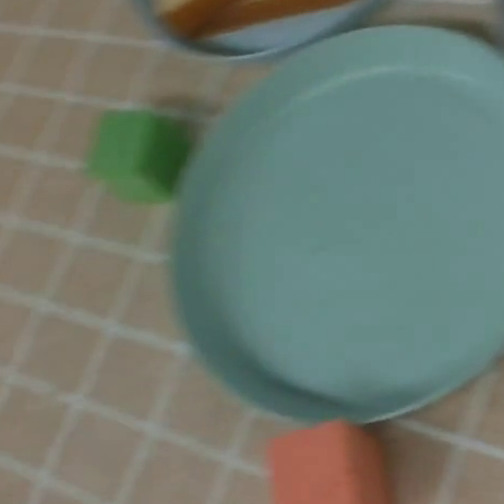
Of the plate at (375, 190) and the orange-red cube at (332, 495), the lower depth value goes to the orange-red cube.
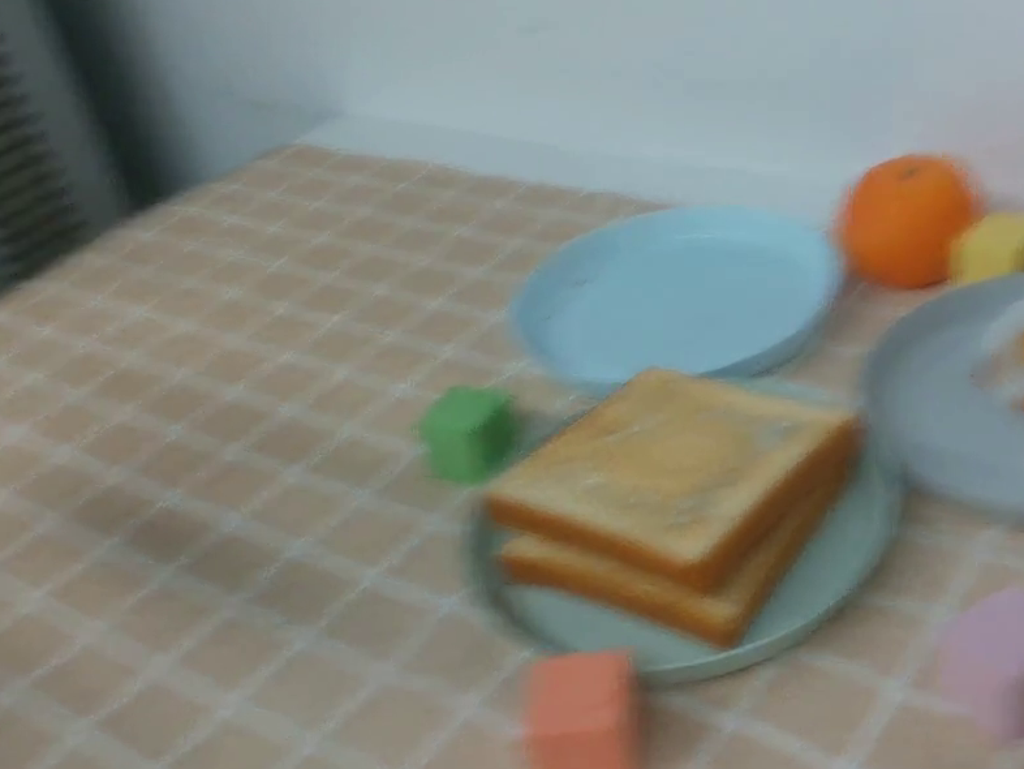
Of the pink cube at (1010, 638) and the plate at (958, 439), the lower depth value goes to the pink cube.
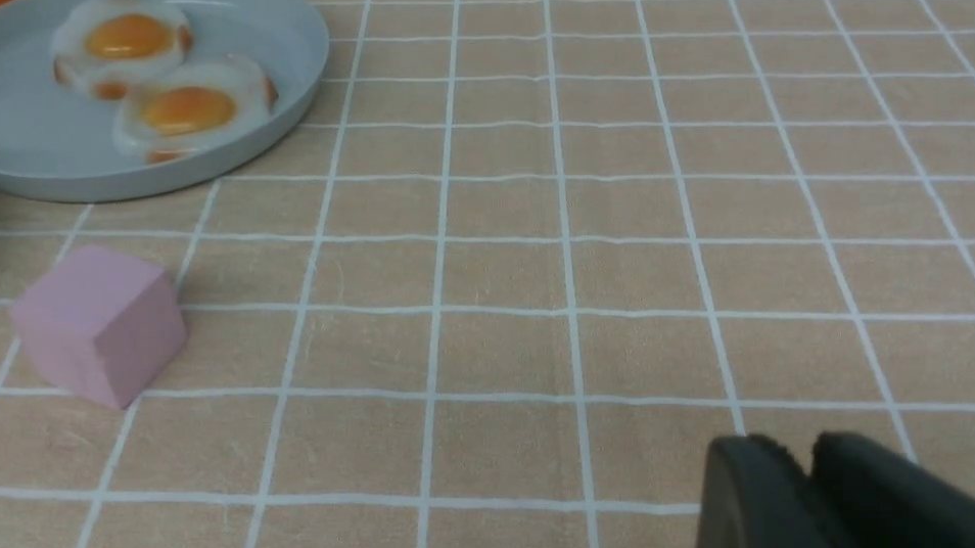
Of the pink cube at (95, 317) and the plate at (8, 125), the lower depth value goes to the pink cube.
